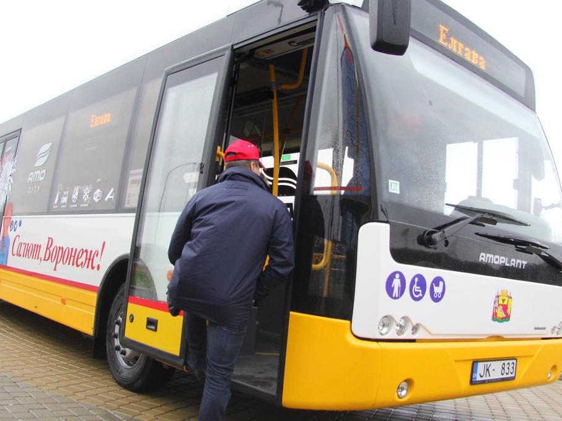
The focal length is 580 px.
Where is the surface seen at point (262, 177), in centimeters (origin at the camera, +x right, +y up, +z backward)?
(-12, 21, -362)

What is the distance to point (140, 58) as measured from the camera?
5.83 m

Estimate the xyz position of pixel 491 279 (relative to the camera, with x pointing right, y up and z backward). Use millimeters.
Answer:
(1353, -444, -3742)

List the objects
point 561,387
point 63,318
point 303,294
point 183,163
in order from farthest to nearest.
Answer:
point 561,387 → point 63,318 → point 183,163 → point 303,294

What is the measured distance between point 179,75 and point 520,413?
447 centimetres

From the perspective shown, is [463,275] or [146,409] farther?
[146,409]

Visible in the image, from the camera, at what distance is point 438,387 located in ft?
11.0

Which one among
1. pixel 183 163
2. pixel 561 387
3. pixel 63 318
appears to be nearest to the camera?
pixel 183 163

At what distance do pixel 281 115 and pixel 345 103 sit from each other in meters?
3.09

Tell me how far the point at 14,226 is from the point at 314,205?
5.89 m

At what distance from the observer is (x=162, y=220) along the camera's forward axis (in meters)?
4.51

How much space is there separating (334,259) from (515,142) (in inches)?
81.3

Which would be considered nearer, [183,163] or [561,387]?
[183,163]

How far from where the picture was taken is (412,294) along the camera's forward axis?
328 centimetres

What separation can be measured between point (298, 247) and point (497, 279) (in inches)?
55.2

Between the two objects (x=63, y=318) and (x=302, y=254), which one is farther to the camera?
(x=63, y=318)

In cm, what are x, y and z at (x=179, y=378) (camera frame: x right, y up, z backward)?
(-101, -167, -573)

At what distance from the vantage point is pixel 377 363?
10.0 ft

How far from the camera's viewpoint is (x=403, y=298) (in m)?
3.23

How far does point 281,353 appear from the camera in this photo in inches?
128

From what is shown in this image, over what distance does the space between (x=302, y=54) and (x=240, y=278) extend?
8.09 feet

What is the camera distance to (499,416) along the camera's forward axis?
5.33 m

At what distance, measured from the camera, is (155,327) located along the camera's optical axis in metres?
4.29
